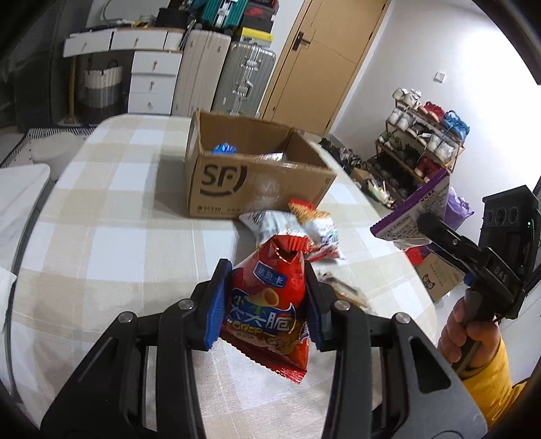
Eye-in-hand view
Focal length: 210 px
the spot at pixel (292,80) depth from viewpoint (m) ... 2.05
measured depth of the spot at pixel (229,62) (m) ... 1.31
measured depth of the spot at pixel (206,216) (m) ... 0.30
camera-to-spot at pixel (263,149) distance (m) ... 0.45
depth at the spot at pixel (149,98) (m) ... 1.36
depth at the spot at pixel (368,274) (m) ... 0.34
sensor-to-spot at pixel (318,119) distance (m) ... 2.54
